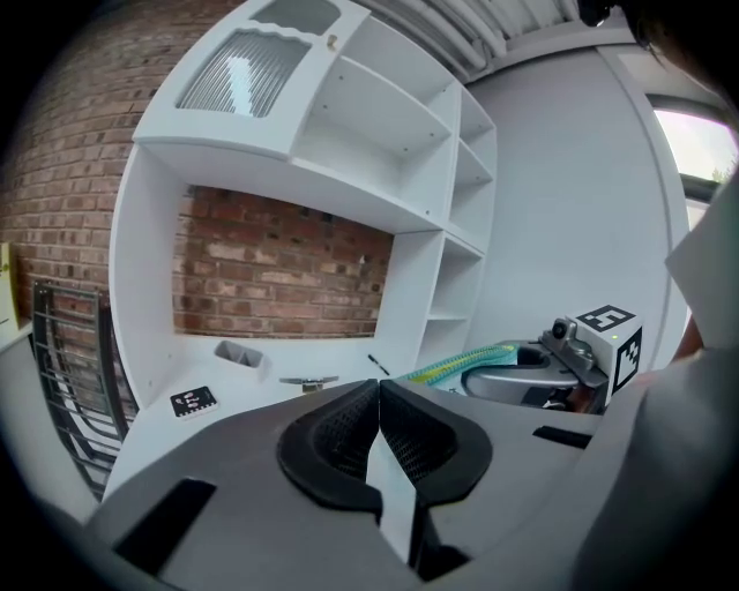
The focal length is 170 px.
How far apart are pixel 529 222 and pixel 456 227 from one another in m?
0.419

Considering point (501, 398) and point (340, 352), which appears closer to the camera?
point (501, 398)

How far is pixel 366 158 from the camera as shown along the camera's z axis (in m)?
0.532

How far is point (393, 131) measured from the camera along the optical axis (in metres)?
0.453

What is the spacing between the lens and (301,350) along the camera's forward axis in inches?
21.78

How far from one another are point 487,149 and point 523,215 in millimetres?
340

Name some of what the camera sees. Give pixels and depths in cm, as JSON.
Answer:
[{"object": "zipper strip", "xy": [462, 365], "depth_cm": 12.9}]

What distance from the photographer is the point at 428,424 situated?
0.206ft

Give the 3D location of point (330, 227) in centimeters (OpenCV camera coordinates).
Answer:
(-16.1, -23.9, 60.3)

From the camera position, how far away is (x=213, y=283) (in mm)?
436

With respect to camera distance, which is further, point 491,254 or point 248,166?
point 491,254

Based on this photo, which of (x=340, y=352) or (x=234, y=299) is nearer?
(x=234, y=299)

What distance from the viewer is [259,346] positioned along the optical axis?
0.473 metres

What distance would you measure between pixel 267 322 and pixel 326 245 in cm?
34.8

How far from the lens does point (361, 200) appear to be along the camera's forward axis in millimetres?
371

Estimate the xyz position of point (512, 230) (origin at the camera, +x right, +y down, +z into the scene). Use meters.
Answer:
(0.591, -0.275, 0.619)

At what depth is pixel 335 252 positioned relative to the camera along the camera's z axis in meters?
0.634

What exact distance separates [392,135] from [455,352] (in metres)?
0.857
